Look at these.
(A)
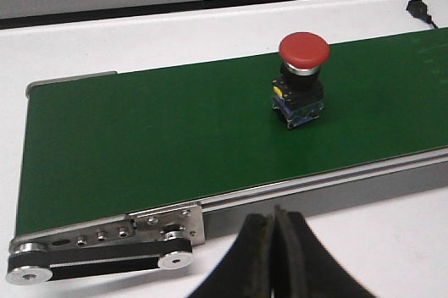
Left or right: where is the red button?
Right.
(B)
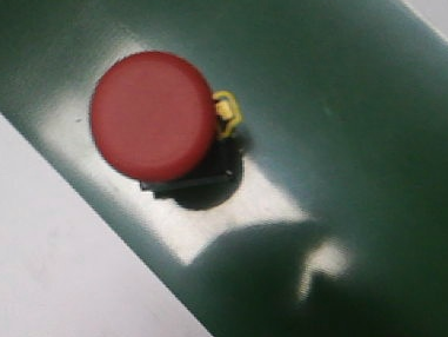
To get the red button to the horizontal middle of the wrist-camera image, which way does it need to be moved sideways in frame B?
Right.
